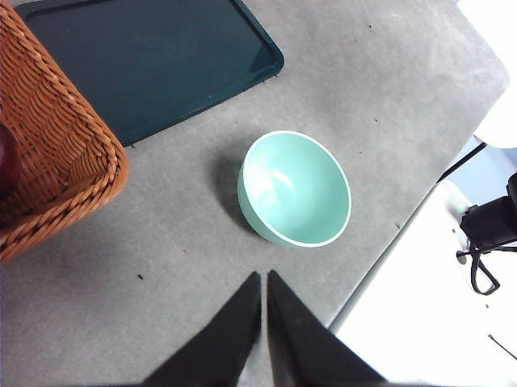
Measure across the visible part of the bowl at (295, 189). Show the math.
Physical size: about 11.6 cm
Edge pixels: (237, 189), (349, 189)
Size in the image = 349 - 237 = 112 px
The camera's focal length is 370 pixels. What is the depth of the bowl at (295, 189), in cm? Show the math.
Depth = focal length * physical size / size in the image = 370 * 11.6 / 112 = 38.3 cm
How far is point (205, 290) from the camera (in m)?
0.328
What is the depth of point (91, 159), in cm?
27.7
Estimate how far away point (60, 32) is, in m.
0.353
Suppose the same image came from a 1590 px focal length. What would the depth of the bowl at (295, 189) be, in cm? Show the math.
Depth = focal length * physical size / size in the image = 1590 * 11.6 / 112 = 164.7 cm
